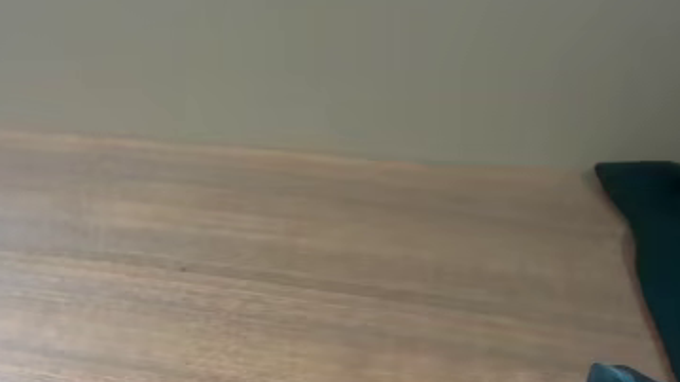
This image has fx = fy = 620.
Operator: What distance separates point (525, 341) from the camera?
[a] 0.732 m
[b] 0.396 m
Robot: b
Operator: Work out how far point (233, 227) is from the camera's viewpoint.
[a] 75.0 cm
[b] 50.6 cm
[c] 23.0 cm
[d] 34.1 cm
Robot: b
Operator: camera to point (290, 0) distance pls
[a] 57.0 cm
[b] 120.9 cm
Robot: a
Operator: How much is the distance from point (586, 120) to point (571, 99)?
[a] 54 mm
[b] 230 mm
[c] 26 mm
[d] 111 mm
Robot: c
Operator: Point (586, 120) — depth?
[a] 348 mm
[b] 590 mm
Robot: b
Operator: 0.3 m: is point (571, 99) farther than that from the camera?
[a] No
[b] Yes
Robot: b
